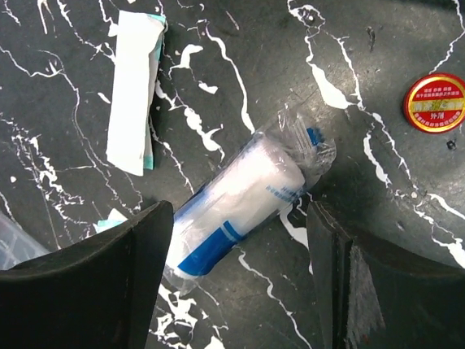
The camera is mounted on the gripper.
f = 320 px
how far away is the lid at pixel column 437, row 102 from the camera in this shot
Approximately 136 millimetres.
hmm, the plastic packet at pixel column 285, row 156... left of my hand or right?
Right.
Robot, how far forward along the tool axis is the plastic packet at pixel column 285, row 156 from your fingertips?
Approximately 13 millimetres.
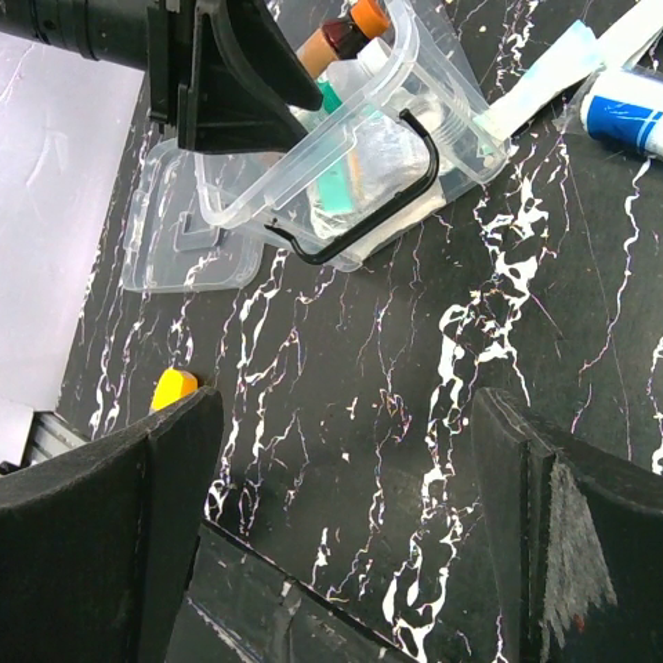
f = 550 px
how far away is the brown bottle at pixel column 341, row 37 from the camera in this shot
Approximately 412 millimetres.
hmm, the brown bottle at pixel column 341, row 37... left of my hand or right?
Left.
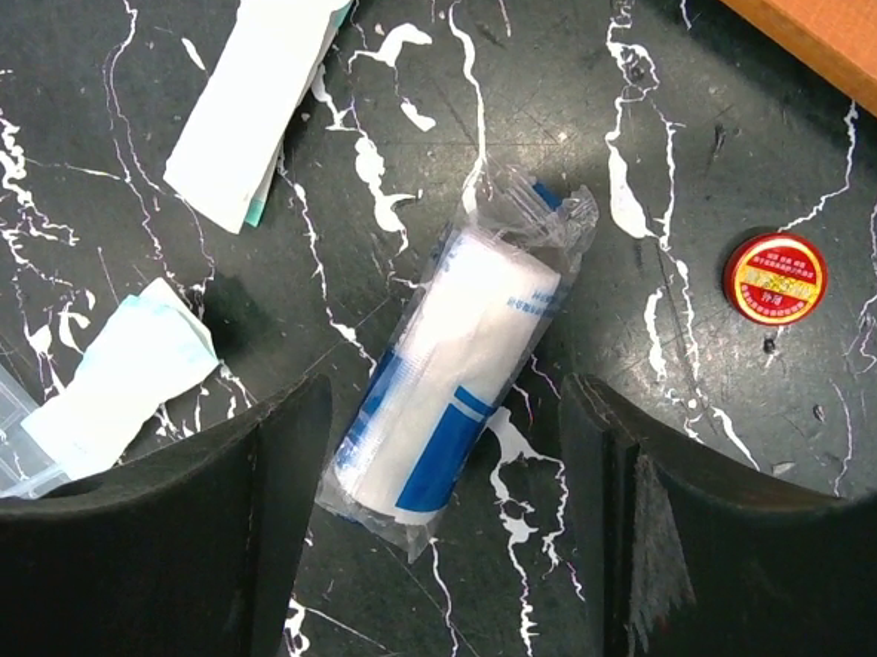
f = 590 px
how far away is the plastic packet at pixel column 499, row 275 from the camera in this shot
Approximately 146 millimetres.
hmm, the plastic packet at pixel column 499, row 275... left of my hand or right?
Right.
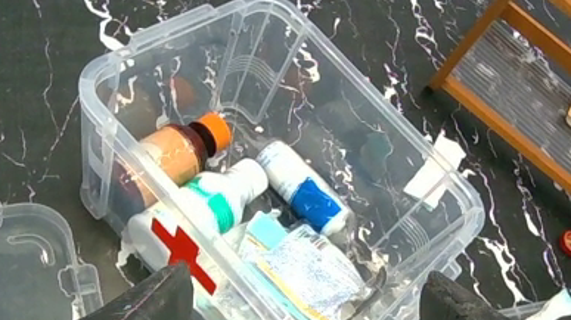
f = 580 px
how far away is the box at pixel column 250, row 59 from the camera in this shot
Approximately 426 millimetres.
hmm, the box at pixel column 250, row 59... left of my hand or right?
Left.
